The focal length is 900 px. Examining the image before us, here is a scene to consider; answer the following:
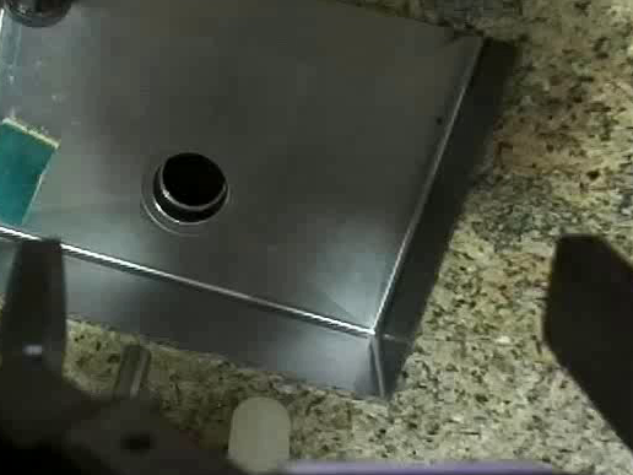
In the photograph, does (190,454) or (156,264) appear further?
(156,264)

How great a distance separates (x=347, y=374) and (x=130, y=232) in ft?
0.963

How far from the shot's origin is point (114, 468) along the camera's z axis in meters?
0.086

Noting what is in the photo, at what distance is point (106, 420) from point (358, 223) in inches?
37.15

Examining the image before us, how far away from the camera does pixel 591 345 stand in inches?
6.23

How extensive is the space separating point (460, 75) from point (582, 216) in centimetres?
19.3

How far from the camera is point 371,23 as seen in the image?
3.120 feet

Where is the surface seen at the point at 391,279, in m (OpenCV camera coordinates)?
(0.081, 0.046, 1.059)

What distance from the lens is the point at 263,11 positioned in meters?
0.953

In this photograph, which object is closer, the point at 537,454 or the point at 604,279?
the point at 604,279

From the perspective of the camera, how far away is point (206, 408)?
0.958 meters

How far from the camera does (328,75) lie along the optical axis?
3.202 ft

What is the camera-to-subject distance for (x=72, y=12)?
3.105 feet

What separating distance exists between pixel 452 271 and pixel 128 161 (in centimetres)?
37.6

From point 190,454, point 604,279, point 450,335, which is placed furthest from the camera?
point 450,335

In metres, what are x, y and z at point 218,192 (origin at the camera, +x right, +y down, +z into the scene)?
(-0.112, -0.052, 1.031)

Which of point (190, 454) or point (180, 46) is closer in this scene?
point (190, 454)

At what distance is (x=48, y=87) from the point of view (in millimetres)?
975

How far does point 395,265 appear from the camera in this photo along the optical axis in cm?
105.2

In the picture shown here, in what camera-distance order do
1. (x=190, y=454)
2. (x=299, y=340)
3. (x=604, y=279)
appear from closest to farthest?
(x=190, y=454)
(x=604, y=279)
(x=299, y=340)

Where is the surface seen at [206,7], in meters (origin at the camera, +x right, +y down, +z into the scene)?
(-0.117, -0.246, 0.951)

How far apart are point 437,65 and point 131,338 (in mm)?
424

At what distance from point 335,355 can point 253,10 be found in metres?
0.385
